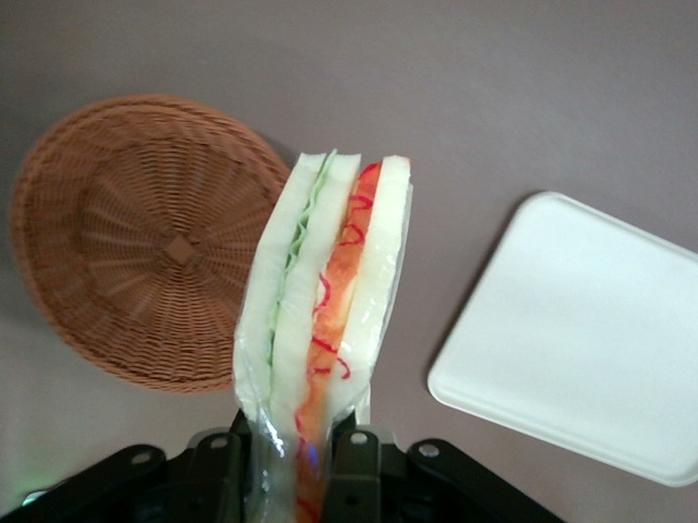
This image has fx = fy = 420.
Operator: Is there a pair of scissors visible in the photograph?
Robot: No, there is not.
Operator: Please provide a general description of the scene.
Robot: A black gripper holds a wrapped sandwich with white bread and green and orange-red layers above a plain greyish surface. A round, brown woven basket lies to the left, and a white rectangular tray with rounded corners lies to the right.
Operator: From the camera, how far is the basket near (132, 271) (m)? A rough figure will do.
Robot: 0.44 m
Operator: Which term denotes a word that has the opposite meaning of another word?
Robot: An antonym.
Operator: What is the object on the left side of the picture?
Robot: It is a round, brown woven basket.
